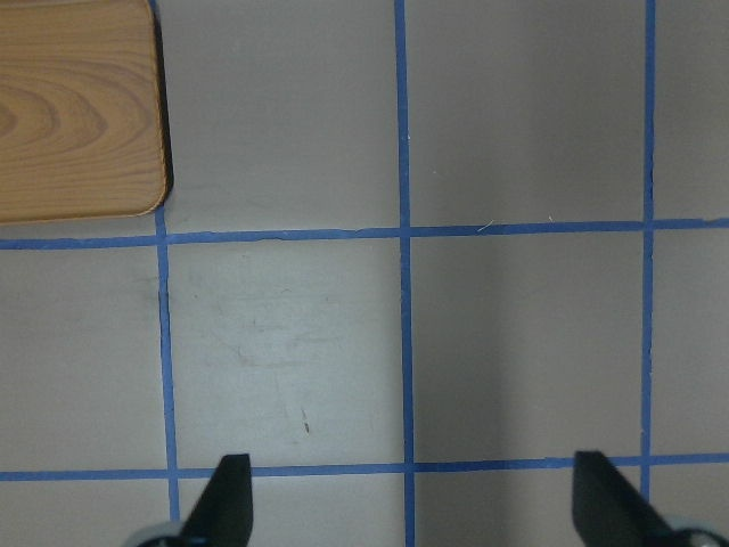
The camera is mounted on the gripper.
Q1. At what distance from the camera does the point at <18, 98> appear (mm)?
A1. 510 millimetres.

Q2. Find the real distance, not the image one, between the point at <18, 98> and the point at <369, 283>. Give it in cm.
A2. 38.6 centimetres.

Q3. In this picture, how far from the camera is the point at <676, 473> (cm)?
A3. 53.5 centimetres.

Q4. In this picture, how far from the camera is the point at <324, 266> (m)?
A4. 0.522 metres.

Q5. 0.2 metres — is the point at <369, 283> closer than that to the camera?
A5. Nope.

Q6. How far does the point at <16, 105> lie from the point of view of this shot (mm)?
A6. 511 millimetres.

